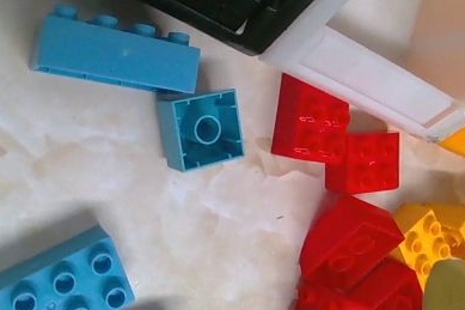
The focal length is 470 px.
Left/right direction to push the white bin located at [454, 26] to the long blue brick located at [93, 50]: left.
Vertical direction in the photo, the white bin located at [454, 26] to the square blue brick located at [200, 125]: down.
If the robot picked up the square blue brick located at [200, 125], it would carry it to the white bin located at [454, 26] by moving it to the right in the frame.
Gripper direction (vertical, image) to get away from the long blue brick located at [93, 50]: down.
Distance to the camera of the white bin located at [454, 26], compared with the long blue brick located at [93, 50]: farther.
